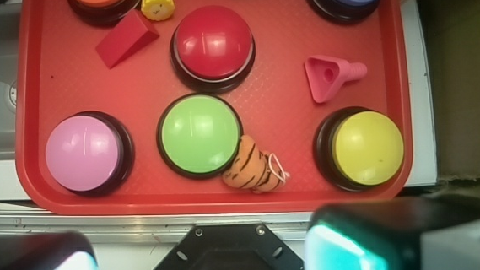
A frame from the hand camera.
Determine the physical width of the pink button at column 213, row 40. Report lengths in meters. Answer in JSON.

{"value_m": 0.072}

